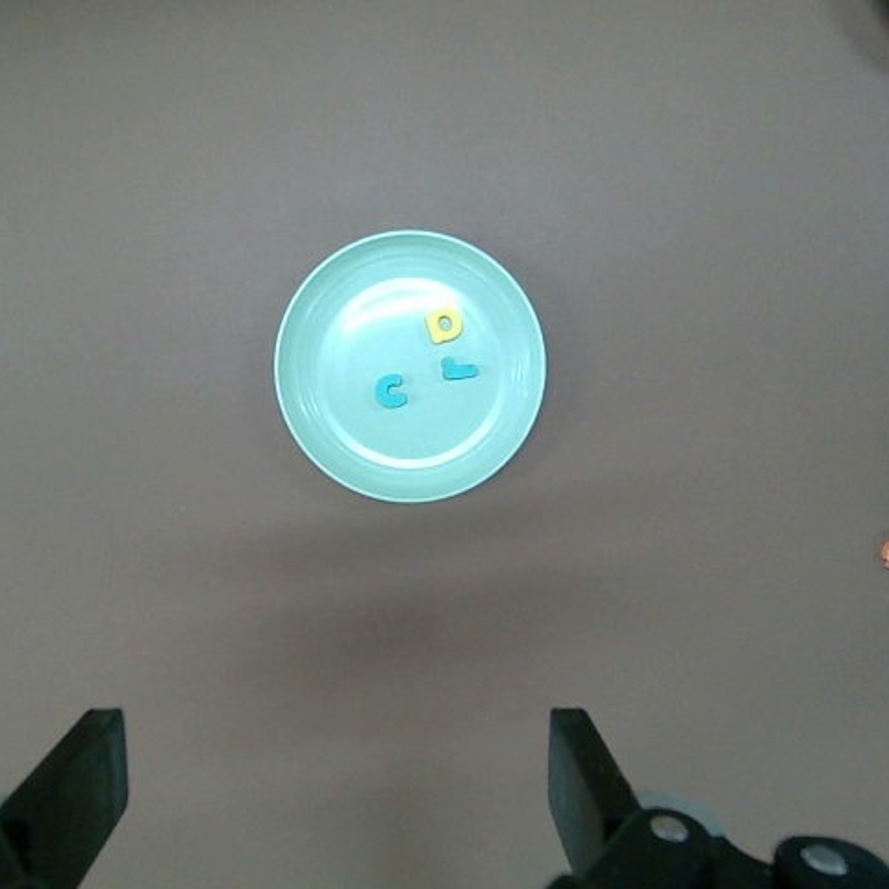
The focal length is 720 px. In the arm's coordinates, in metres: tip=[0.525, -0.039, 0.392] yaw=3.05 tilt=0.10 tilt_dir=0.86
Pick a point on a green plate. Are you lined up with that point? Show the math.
Green plate: at (410, 343)
Spot straight below the gripper: (400, 448)
Gap right in the picture ≈ 0.009 m
Gap up in the picture ≈ 0.079 m
Picture right, in the arm's axes = (cos(yaw), sin(yaw)) = (cos(3.05), sin(3.05)) = (-0.996, 0.091)
Picture up, in the arm's axes = (-sin(yaw), cos(yaw)) = (-0.091, -0.996)
Move = gap right × picture right + gap up × picture up = 0.009 × (-0.996, 0.091) + 0.079 × (-0.091, -0.996) = (-0.016, -0.078) m
New position = tip + move = (0.525, -0.039) + (-0.016, -0.078) = (0.509, -0.117) m
Distance to move = √((-0.016)² + (-0.078)²) = 0.080 m
Lined up (within 0.02 m)? 0.080 ≥ 0.02, so no
